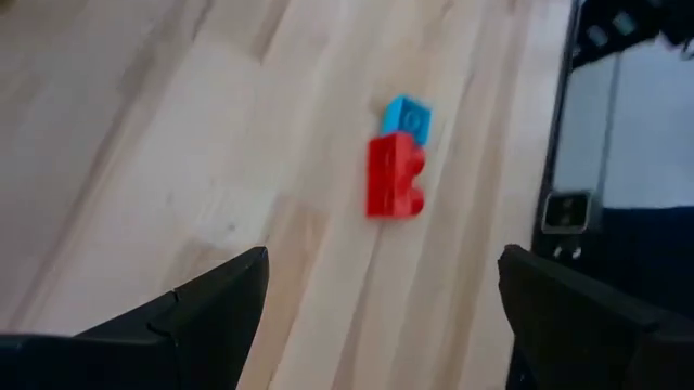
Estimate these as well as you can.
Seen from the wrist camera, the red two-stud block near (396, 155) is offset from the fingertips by 2.3 cm to the right.
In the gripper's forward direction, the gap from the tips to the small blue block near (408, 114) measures 18.5 cm.
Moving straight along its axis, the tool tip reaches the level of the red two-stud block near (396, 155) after 15.4 cm.
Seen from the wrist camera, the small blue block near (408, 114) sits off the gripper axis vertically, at 2.3 cm up.
